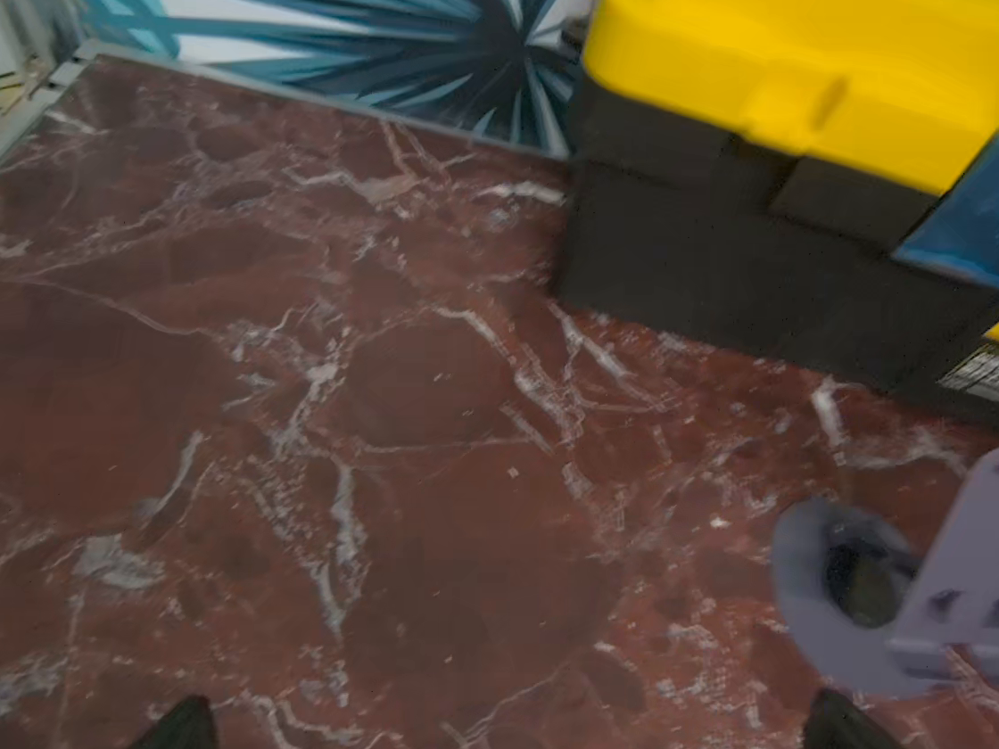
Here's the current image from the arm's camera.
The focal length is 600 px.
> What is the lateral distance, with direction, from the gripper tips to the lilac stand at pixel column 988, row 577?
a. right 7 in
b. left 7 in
a
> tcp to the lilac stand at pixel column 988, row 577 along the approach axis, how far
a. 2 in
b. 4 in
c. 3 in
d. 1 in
b
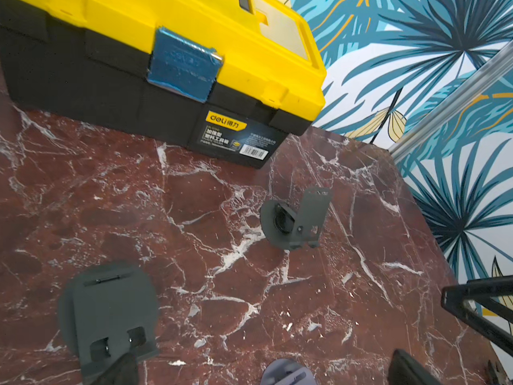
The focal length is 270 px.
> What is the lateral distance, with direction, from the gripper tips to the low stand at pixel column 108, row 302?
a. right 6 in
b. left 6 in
b
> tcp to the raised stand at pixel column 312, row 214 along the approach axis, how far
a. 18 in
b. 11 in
b
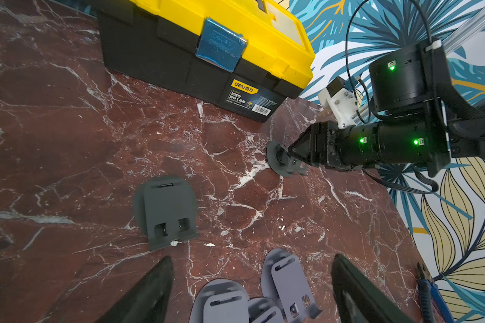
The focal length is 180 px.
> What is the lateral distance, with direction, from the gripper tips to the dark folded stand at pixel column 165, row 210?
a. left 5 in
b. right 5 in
a
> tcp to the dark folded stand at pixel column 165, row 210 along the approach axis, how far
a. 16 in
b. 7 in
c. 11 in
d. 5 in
d
